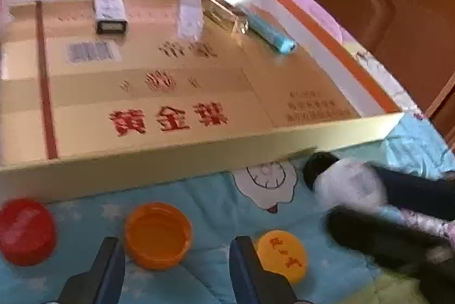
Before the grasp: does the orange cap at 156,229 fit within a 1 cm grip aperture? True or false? false
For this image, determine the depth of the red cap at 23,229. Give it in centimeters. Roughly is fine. 13
